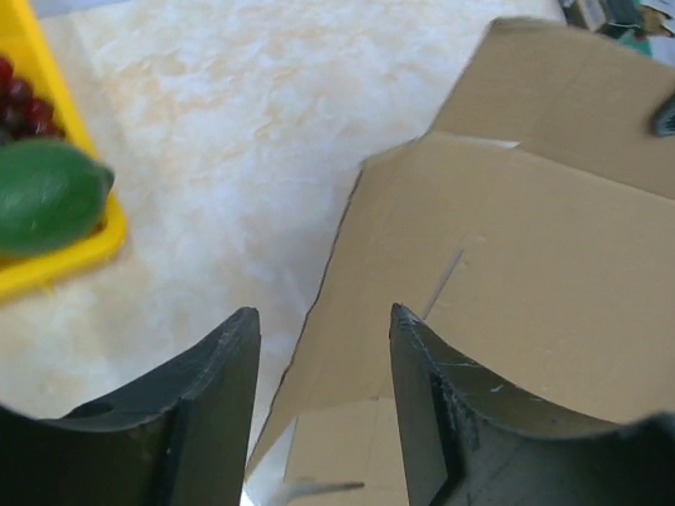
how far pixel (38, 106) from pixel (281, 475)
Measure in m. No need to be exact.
0.32 m
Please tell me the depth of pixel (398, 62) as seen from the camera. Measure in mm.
494 mm
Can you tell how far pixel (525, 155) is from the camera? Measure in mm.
242 mm
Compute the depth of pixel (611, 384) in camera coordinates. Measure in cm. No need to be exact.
33 cm
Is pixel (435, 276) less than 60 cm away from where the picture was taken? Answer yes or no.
Yes
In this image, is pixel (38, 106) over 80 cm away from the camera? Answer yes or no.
No
